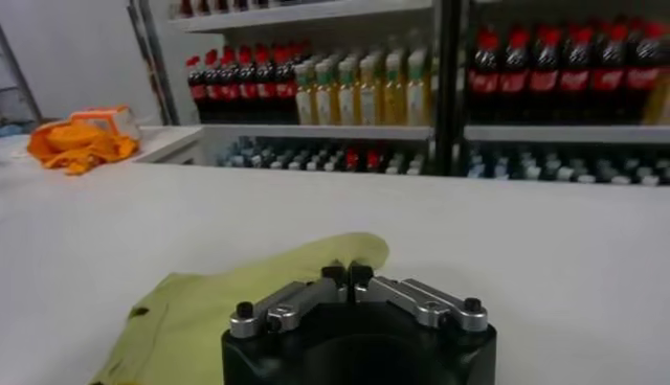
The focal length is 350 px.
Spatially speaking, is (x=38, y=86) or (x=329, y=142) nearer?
(x=329, y=142)

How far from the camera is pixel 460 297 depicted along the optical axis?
0.343 meters

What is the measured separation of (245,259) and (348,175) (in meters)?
0.256

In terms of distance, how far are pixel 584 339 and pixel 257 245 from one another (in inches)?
14.11

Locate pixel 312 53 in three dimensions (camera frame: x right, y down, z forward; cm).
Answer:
(-10.4, -56.3, 136.8)

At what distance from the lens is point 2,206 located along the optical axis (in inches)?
25.21

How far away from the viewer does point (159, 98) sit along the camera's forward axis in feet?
3.956

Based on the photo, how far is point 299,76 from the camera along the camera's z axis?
1119mm

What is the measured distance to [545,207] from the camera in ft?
1.535

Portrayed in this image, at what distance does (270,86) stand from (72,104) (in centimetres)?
193.5

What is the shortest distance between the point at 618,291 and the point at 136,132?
1084 mm

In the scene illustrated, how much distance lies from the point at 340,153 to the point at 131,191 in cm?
79.3

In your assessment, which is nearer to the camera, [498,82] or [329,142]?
[498,82]

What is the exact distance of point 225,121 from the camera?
1273 millimetres

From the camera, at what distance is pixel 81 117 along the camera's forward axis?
36.69 inches

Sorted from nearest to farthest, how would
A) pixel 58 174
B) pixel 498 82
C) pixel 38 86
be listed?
pixel 58 174 → pixel 498 82 → pixel 38 86

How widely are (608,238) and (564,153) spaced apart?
85.0 cm

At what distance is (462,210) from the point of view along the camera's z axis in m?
0.482

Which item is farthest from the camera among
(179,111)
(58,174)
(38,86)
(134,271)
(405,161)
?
(38,86)

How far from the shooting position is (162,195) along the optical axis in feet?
2.031

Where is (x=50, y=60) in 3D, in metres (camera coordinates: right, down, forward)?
(-1.825, -0.864, 2.182)

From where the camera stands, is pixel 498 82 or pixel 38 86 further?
pixel 38 86

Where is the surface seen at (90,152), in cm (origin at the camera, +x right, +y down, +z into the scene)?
(-58.5, -10.4, 81.1)
